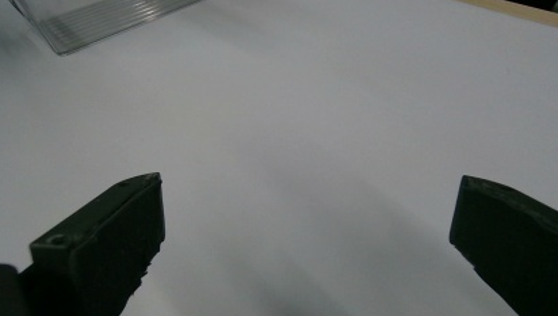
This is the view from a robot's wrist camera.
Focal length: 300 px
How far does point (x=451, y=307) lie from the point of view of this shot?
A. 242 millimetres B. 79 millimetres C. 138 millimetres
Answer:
C
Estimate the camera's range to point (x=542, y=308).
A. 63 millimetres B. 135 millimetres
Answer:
A
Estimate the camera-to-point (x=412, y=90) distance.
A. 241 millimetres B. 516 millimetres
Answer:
A
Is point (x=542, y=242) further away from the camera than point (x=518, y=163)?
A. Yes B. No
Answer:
B
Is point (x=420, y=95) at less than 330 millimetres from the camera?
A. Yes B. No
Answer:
A
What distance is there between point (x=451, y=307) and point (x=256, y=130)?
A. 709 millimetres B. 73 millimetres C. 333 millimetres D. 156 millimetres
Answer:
D
